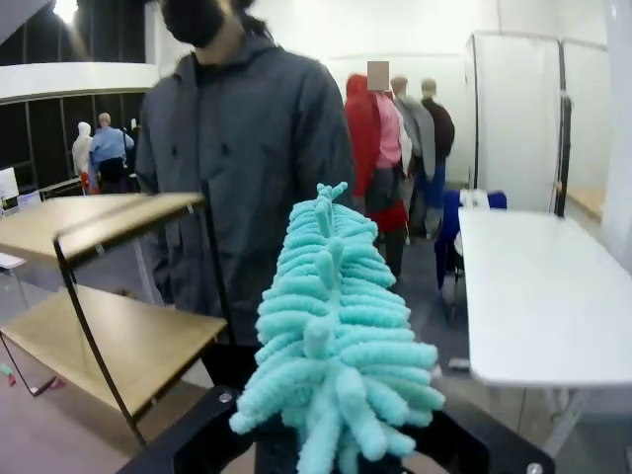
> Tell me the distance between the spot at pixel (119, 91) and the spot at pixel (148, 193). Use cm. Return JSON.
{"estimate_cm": 721.9}
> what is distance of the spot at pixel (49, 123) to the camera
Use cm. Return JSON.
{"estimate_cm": 511.1}
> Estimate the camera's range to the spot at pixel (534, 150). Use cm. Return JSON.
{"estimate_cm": 292.2}
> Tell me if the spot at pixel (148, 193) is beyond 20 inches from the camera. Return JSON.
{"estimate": true}
